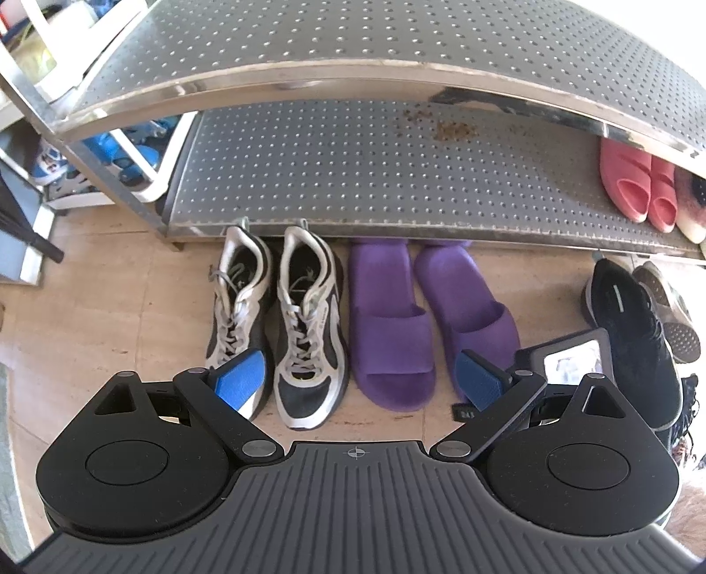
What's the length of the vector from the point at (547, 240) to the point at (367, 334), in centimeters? 30.0 cm
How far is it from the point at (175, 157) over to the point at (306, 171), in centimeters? 23.2 cm
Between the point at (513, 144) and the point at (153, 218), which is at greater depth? The point at (513, 144)
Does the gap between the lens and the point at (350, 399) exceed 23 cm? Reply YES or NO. YES
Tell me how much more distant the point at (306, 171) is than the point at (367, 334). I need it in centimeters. 8.0 cm
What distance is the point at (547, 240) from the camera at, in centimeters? 43.4 cm
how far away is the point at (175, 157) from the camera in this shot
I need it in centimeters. 45.9 cm
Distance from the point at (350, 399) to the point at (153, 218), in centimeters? 36.9 cm
